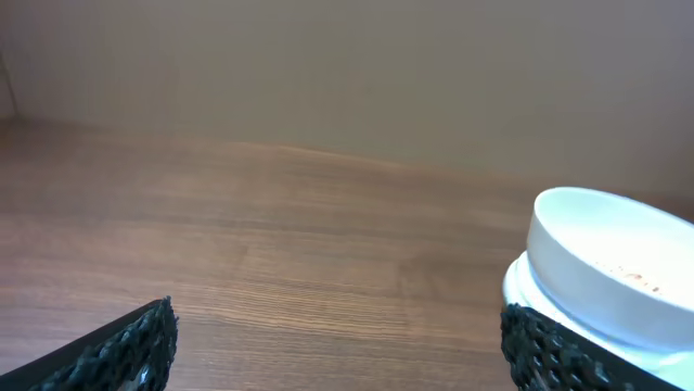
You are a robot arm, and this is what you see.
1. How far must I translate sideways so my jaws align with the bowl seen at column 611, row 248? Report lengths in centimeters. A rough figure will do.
28 cm right, roughly.
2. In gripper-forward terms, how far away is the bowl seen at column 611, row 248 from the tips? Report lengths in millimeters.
Around 236 mm forward.
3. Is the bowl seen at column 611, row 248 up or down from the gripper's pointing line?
You'd move down.
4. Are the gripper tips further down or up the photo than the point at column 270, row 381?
In the photo, the gripper tips appear further up.
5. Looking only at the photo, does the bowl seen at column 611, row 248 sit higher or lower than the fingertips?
In the photo, the bowl seen at column 611, row 248 appears higher than the fingertips.
